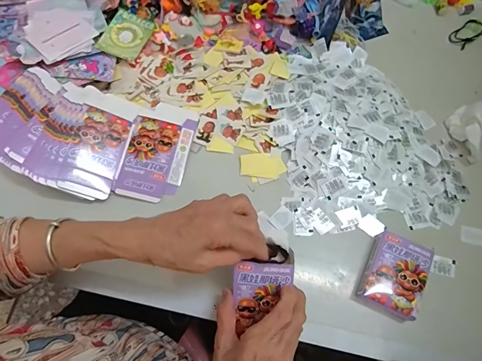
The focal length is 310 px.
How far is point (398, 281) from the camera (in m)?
0.376
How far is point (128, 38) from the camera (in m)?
0.484
